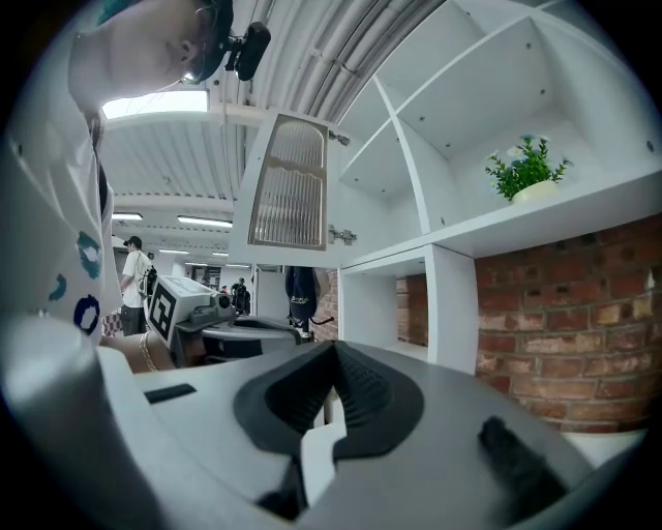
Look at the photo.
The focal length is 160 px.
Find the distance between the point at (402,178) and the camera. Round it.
0.50 m
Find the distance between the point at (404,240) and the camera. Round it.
0.54 m
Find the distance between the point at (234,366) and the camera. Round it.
0.06 m
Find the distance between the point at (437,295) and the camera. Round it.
0.20 m
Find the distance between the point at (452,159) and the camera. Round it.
0.36 m
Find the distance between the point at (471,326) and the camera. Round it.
0.26 m
